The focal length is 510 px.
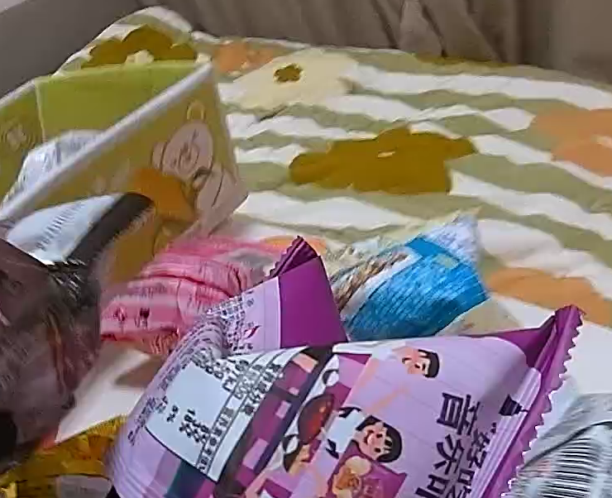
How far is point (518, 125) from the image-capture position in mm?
840

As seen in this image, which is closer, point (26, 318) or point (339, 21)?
point (26, 318)

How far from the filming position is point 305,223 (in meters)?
0.69

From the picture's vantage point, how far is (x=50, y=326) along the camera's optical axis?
0.12 m

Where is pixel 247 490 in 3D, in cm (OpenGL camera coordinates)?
(-1.0, -4.0, -7.7)

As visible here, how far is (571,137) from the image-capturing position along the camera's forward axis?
0.79 m

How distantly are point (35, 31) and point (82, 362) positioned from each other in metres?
1.53

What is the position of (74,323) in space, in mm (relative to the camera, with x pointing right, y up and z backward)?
(-61, -18, -124)

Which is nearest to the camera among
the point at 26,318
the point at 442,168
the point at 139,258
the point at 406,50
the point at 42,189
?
the point at 26,318

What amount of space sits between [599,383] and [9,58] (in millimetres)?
1532

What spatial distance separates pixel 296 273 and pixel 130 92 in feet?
1.10

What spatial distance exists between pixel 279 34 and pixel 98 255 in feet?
5.12

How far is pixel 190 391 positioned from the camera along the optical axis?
9.0 cm

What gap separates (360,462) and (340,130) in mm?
899

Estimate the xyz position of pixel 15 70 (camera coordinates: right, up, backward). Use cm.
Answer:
(-80.4, 55.7, -122.4)

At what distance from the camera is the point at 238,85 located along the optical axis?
45.10 inches

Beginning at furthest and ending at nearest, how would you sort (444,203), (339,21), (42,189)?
(339,21) > (444,203) > (42,189)

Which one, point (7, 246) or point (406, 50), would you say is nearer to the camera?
point (7, 246)

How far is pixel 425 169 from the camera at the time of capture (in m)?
0.76

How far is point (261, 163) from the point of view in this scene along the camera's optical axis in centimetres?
85.4

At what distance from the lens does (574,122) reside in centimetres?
82.5

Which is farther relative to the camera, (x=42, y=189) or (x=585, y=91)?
(x=585, y=91)

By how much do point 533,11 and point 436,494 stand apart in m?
1.29
